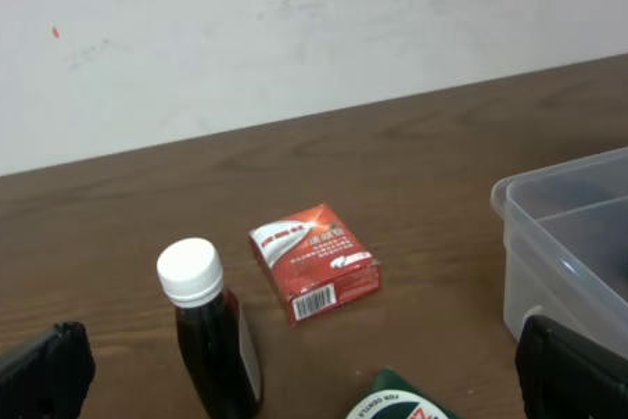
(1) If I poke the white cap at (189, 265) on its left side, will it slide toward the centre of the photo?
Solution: Yes
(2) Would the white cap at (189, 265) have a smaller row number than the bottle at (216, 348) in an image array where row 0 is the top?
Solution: Yes
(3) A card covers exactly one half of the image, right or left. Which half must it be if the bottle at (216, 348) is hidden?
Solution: Left
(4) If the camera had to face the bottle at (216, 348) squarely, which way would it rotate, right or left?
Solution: Left
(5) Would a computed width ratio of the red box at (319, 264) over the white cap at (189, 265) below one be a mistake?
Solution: Yes
